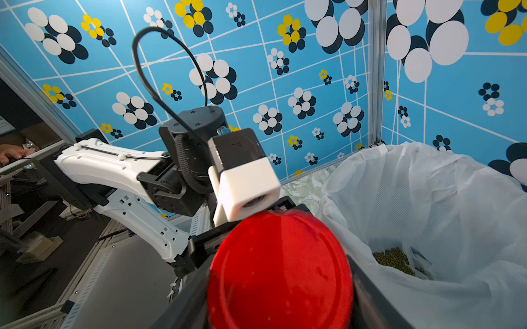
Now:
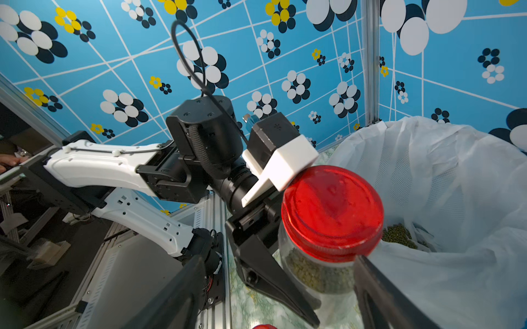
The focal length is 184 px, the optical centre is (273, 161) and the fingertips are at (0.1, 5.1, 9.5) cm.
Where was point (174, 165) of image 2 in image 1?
[174, 177]
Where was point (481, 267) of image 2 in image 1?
[475, 299]
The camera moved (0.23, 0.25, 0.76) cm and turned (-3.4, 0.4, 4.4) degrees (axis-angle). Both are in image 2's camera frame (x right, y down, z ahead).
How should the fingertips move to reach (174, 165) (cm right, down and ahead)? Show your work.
Match in image 1: (174, 177)
Lens distortion: small
Corrected for the turn = (174, 177) rotated by (3.4, -0.4, -4.4) degrees = (174, 174)
Disparity in y = 174 - 165 = 9 px, too small to triangulate
Depth: about 24.1 cm
Right of the camera = (x - centre x) * depth / focal length = (174 - 273) * 24.1 / 184 = -13.0 cm
Down from the camera = (y - centre y) * depth / focal length = (165 - 161) * 24.1 / 184 = 0.5 cm
Offset = (right, down, depth) - fingertips = (-13.0, 0.5, 24.1) - (0.1, 5.1, 9.5) = (-13.1, -4.6, 14.6) cm
Between the fingers? no
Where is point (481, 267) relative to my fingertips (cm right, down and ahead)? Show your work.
Match in image 1: (475, 299)
Lens distortion: small
Corrected for the turn = (475, 299) rotated by (3.4, -0.4, -4.4) degrees = (474, 267)
Disparity in x = 474 - 481 = -7 px, too small to triangulate
Depth: about 17.5 cm
Right of the camera: about 19.8 cm
Down from the camera: about 9.6 cm
Offset = (right, down, depth) - fingertips = (19.8, 9.6, 17.5) - (0.1, 5.1, 9.5) = (19.7, 4.5, 8.0) cm
Between the fingers? no
